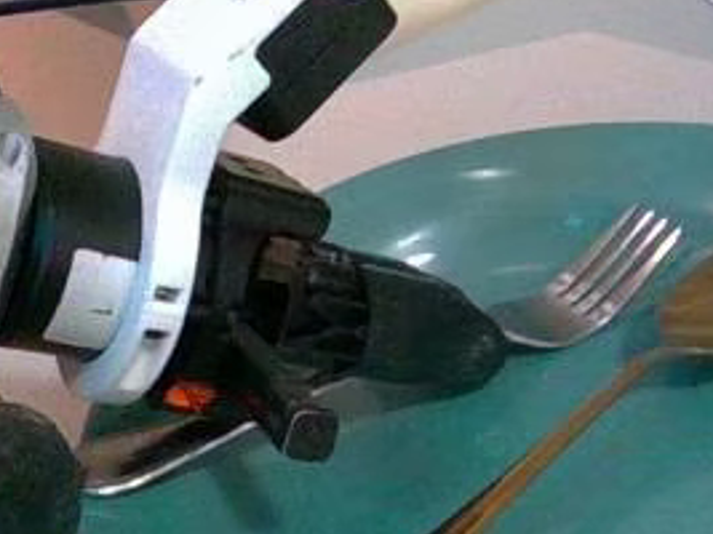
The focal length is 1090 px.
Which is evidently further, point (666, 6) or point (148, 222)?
point (666, 6)

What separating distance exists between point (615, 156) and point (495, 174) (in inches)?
1.41

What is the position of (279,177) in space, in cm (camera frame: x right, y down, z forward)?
(-1.8, -2.0, 25.5)

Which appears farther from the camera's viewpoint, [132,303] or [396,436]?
[396,436]

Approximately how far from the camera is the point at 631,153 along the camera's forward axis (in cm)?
32.5

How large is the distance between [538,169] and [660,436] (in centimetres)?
11.0

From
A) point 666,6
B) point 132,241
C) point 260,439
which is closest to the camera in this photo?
point 132,241

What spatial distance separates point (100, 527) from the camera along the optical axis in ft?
0.792

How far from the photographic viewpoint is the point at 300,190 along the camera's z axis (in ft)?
0.826

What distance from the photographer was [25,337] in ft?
0.743

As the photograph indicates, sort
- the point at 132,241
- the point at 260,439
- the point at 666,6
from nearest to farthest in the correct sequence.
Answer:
the point at 132,241
the point at 260,439
the point at 666,6

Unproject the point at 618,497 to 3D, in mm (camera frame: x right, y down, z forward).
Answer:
(58, 51, 235)

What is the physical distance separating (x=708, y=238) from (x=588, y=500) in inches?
3.80

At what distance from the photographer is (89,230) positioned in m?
0.221

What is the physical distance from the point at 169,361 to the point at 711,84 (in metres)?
0.283

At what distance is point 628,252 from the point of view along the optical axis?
304 mm

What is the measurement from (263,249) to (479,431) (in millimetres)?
73

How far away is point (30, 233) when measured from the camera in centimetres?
21.7

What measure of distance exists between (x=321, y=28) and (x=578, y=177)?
0.415 feet

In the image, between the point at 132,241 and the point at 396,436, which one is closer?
the point at 132,241

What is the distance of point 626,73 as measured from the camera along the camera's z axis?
46.5 cm

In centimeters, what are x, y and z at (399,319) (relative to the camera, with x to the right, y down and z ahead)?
(1.0, 1.3, 25.4)

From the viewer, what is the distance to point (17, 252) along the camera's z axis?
8.53 inches
